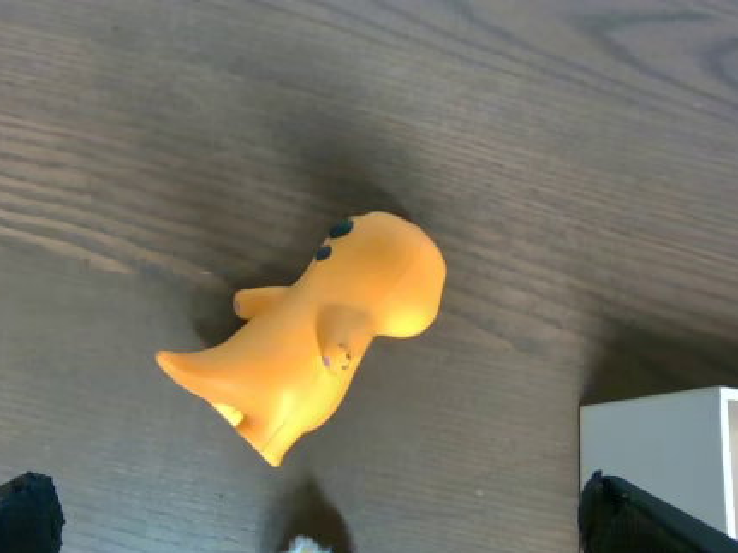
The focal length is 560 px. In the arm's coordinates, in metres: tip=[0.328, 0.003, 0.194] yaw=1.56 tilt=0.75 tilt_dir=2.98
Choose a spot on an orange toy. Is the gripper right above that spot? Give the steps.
Orange toy: at (269, 377)
Where the gripper would land: (258, 482)
Error right in the picture ≈ 0.001 m
Error up in the picture ≈ 0.045 m
Picture right, in the arm's axes = (cos(yaw), sin(yaw)) = (cos(1.56), sin(1.56)) = (0.011, 1.000)
Picture up, in the arm's axes = (-sin(yaw), cos(yaw)) = (-1.000, 0.011)
Move = error right × picture right + error up × picture up = 0.001 × (0.011, 1.000) + 0.045 × (-1.000, 0.011) = (-0.045, 0.001) m
Goal = tip + move = (0.328, 0.003) + (-0.045, 0.001) = (0.283, 0.004) m
Distance to move = √((-0.045)² + 0.001²) = 0.045 m
Lined up (within 0.02 m)? 0.045 ≥ 0.02, so no
